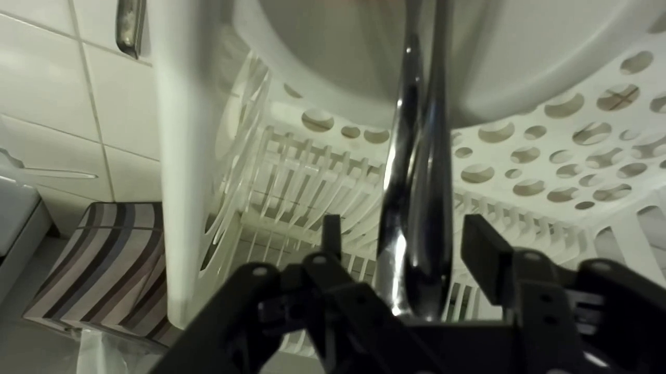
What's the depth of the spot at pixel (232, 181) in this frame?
Approximately 13.0 in.

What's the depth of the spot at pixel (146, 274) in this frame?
Approximately 14.2 in.

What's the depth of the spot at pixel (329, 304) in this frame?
Approximately 3.8 in.

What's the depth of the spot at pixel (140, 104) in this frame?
Approximately 11.8 in.

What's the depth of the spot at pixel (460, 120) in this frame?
Approximately 4.9 in.

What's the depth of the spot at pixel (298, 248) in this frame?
Approximately 17.4 in.

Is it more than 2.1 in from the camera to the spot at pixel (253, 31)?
Yep

